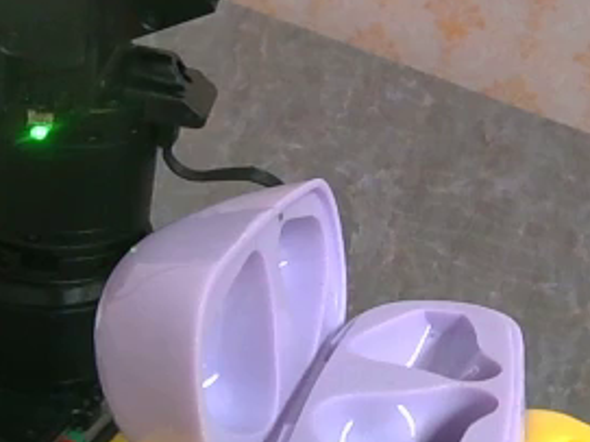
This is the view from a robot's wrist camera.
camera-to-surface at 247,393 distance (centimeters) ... 8
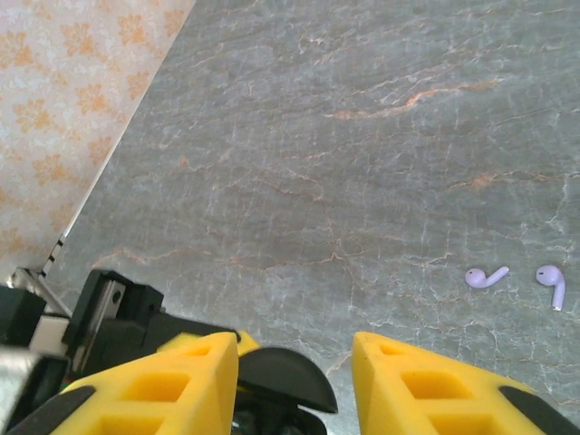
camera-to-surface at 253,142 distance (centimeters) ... 46
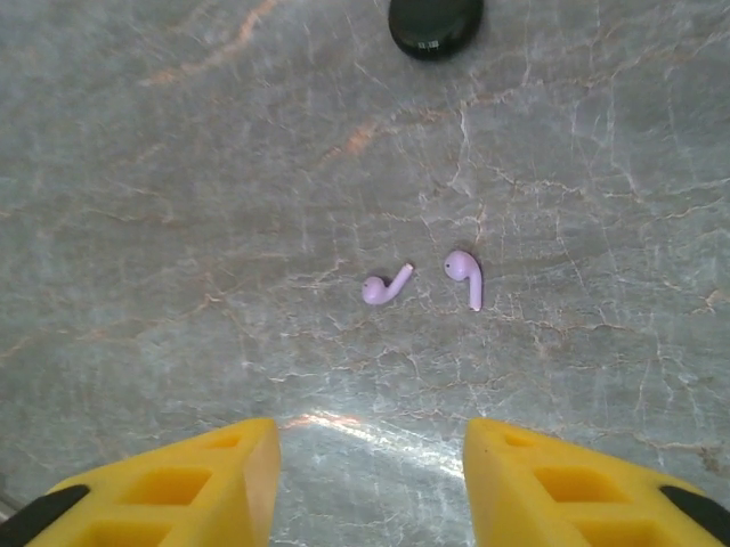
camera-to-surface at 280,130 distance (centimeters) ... 28
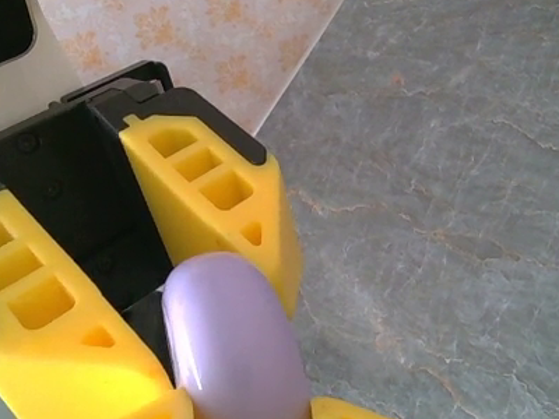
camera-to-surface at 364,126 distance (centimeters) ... 56
